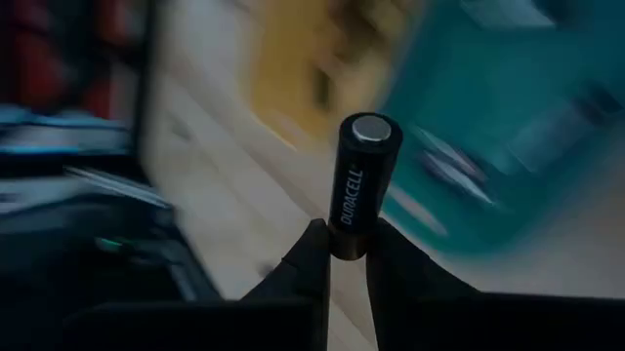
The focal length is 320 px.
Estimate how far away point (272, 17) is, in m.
0.231
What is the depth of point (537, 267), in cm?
16.2
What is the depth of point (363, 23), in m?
0.221
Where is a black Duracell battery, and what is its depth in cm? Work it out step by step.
Location: (360, 183)
Edges: (334, 183), (386, 189)
Apparent size = sqrt((386 - 334)^2 + (189 - 183)^2) = 52 px
Real size: about 1.3 cm
Distance from the camera = focal length * real size / apparent size = 320 * 1.3 / 52 = 8.0 cm
